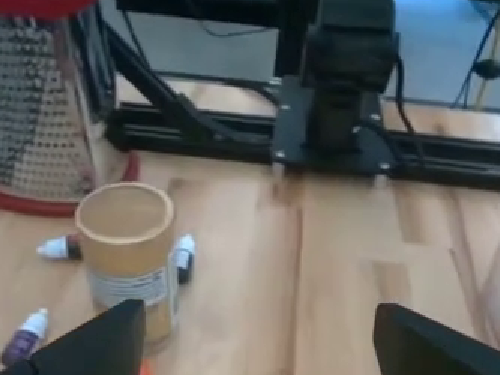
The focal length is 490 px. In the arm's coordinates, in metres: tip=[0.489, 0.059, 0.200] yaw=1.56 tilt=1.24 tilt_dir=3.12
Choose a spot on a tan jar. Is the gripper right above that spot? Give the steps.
Tan jar: pixel (123, 255)
Going straight down, the gripper lands: below the image
Error right in the image ≈ -0.065 m
Error up in the image ≈ 0.136 m
Image right, in the arm's axes = (cos(yaw), sin(yaw)) = (cos(1.56), sin(1.56)) = (0.011, 1.000)
Image up, in the arm's axes = (-sin(yaw), cos(yaw)) = (-1.000, 0.011)
Move = error right × image right + error up × image up = -0.065 × (0.011, 1.000) + 0.136 × (-1.000, 0.011) = (-0.137, -0.064) m
New position = tip + move = (0.489, 0.059) + (-0.137, -0.064) = (0.352, -0.005) m
Length of the move = √((-0.137)² + (-0.064)²) = 0.151 m
Lined up (within 0.02 m)? 0.151 ≥ 0.02, so no
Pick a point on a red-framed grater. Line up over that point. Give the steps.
Red-framed grater: pixel (26, 84)
Going straight down, the gripper lands: below the image
Error right in the image ≈ -0.173 m
Error up in the image ≈ 0.314 m
Image right, in the arm's axes = (cos(yaw), sin(yaw)) = (cos(1.56), sin(1.56)) = (0.011, 1.000)
Image up, in the arm's axes = (-sin(yaw), cos(yaw)) = (-1.000, 0.011)
Move = error right × image right + error up × image up = -0.173 × (0.011, 1.000) + 0.314 × (-1.000, 0.011) = (-0.316, -0.170) m
New position = tip + move = (0.489, 0.059) + (-0.316, -0.170) = (0.173, -0.111) m
Length of the move = √((-0.316)² + (-0.170)²) = 0.359 m
Lined up to begin with (within 0.02 m)? 0.359 ≥ 0.02, so no
